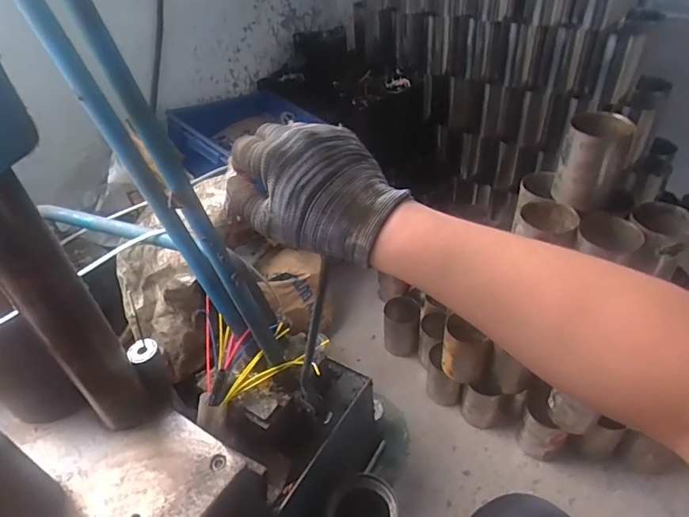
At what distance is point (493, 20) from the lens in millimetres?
1243

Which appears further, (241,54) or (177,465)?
(241,54)

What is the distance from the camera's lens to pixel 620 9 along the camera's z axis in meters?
1.08

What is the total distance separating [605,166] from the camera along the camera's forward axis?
0.74m

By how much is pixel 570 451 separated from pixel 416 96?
108.0 centimetres

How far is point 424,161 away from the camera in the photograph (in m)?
1.58

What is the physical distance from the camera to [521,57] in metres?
1.25

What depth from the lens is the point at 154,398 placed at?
2.044ft

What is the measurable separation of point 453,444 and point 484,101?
0.96 meters

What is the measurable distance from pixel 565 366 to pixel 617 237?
53.0 centimetres

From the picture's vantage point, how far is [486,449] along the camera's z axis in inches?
39.55

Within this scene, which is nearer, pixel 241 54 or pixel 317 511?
pixel 317 511

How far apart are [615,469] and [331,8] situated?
159.6cm

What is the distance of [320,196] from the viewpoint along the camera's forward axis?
1.105 ft

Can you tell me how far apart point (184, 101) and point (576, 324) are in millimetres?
1208

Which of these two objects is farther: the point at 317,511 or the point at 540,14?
the point at 540,14

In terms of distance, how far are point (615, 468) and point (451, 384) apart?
13.78 inches

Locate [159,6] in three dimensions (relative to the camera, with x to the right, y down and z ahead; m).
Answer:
(-0.436, -0.593, 1.094)

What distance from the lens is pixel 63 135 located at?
1.00 m

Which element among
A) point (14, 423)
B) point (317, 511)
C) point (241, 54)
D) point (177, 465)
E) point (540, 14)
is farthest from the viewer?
point (241, 54)

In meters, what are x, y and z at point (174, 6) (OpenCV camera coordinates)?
(-0.410, -0.607, 1.120)

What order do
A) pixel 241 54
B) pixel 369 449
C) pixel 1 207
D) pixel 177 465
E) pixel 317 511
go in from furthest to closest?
pixel 241 54
pixel 369 449
pixel 317 511
pixel 177 465
pixel 1 207

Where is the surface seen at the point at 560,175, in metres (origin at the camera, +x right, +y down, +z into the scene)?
(0.358, -0.137, 0.770)
